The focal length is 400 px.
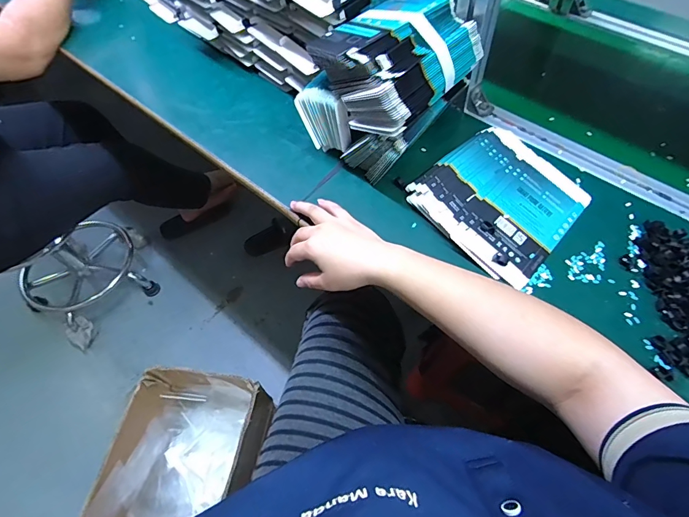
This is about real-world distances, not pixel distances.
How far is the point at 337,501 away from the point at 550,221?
389 mm

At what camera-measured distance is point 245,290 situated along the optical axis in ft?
4.05

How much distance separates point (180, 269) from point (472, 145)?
3.478ft

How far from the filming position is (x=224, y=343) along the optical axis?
46.23 inches

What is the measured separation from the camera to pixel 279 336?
116.6 centimetres

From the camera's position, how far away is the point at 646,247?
1.429ft

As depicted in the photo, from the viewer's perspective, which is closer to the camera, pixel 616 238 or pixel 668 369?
pixel 668 369

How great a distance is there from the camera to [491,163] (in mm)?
493

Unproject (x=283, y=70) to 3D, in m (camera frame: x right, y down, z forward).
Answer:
(-0.090, -0.285, 0.606)

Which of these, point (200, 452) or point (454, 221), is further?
point (200, 452)

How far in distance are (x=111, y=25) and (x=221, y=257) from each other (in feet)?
2.23

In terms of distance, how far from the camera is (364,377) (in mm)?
582

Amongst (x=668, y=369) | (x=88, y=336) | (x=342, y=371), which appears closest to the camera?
(x=668, y=369)

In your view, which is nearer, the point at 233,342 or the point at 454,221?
the point at 454,221

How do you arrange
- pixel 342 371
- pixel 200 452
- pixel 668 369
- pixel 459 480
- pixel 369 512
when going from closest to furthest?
1. pixel 369 512
2. pixel 459 480
3. pixel 668 369
4. pixel 342 371
5. pixel 200 452

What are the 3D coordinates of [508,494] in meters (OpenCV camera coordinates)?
(0.108, 0.155, 0.253)

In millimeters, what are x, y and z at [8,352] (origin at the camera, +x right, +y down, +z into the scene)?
(-930, 260, 1161)

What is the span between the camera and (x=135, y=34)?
2.439 ft

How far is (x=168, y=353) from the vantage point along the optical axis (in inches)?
46.04

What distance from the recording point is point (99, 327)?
1.19 metres

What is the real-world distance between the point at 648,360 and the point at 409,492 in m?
0.31

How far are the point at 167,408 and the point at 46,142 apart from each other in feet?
2.33

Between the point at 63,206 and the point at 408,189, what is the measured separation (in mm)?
842
